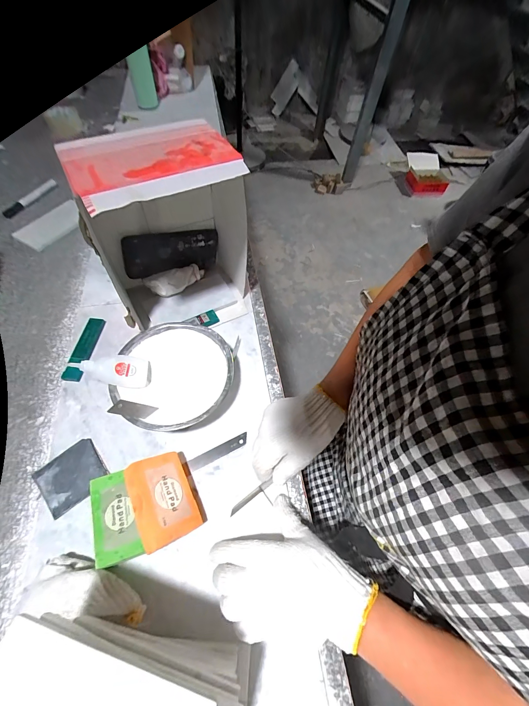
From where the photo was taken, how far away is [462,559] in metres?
0.148

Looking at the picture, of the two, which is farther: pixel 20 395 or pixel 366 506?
pixel 20 395

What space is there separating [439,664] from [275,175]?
8.730 ft

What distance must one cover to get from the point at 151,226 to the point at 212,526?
444 mm

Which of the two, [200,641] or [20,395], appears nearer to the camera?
[200,641]

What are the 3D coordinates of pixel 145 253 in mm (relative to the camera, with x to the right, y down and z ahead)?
(-196, -163, 488)

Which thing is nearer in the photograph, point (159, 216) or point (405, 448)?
point (405, 448)

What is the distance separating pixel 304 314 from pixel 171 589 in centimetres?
139.6

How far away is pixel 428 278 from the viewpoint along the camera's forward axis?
0.704ft

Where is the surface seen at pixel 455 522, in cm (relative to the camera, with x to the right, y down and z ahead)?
(9.7, 8.7, 15.1)

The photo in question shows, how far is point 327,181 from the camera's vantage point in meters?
2.363

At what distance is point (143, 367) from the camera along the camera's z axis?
16.39 inches

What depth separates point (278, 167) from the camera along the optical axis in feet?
8.043

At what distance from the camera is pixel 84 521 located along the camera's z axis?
1.180 feet

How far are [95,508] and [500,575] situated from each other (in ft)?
1.211

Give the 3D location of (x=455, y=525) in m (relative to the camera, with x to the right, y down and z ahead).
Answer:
(0.098, 0.088, 0.151)

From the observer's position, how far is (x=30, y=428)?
0.423 meters

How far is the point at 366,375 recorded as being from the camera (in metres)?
0.252

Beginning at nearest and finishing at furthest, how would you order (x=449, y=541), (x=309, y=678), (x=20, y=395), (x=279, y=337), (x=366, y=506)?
(x=449, y=541), (x=366, y=506), (x=309, y=678), (x=20, y=395), (x=279, y=337)

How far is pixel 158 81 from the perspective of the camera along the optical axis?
103.9 cm

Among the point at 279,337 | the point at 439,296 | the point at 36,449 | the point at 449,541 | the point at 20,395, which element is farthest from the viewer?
the point at 279,337

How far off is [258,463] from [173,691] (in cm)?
18.9

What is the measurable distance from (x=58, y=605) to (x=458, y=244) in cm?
46.2
